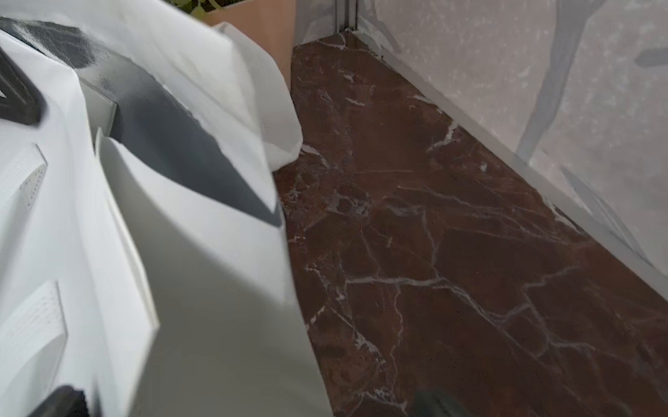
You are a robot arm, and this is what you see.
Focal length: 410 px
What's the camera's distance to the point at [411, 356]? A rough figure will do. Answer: 13 inches
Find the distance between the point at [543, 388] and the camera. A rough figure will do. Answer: 13 inches
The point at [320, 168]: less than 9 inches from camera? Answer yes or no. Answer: No
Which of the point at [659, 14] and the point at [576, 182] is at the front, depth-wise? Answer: The point at [659, 14]
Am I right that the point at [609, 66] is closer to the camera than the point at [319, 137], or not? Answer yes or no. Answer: Yes
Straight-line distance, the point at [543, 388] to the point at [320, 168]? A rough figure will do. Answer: 10 inches
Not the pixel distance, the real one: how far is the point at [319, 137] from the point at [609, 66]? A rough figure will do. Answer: 11 inches
